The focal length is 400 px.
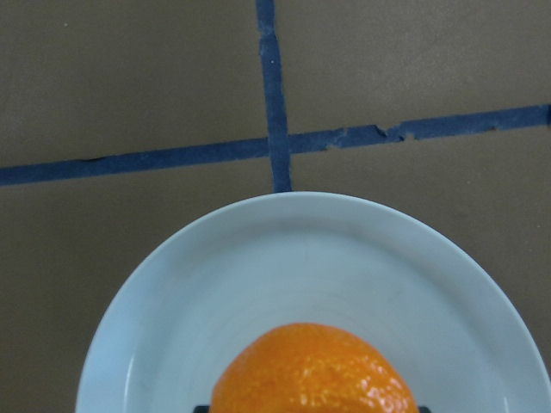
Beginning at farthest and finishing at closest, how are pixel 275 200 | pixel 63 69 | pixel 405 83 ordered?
pixel 63 69 > pixel 405 83 > pixel 275 200

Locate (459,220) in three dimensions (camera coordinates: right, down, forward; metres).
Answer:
(0.082, 0.007, 0.178)

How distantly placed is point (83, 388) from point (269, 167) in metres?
0.126

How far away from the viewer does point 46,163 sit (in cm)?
20.7

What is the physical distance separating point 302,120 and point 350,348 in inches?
4.20

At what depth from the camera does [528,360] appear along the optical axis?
0.494ft

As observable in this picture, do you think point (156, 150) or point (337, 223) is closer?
point (337, 223)

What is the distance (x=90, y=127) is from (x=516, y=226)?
210 mm

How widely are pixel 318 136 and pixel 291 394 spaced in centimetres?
11.5

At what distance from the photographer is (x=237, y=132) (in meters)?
0.197

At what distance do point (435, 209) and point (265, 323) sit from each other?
0.302ft

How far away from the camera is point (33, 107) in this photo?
0.698ft

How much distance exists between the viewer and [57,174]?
0.205m

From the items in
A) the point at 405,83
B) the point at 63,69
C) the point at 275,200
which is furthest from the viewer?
the point at 63,69

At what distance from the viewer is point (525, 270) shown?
171mm

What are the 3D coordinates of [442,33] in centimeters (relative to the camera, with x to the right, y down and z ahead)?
(8.0, -8.4, 19.3)

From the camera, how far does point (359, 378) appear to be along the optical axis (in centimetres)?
13.1

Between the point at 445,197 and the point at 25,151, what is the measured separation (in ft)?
0.696

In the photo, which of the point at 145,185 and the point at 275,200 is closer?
the point at 275,200

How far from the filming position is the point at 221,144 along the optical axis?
197 millimetres

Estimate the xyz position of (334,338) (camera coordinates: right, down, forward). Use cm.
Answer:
(2.1, 5.0, 14.8)

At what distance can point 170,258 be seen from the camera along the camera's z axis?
0.578 ft
